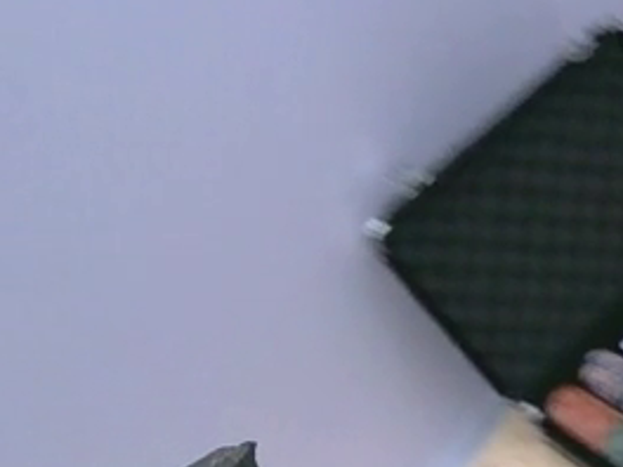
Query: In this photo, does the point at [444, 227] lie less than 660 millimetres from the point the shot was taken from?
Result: no
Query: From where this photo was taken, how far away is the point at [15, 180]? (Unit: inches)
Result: 28.4
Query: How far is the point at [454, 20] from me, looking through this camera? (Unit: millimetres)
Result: 927
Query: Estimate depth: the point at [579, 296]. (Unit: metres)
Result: 0.877
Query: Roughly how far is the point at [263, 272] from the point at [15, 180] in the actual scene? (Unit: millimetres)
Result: 191
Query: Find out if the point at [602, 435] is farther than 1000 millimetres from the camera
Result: no
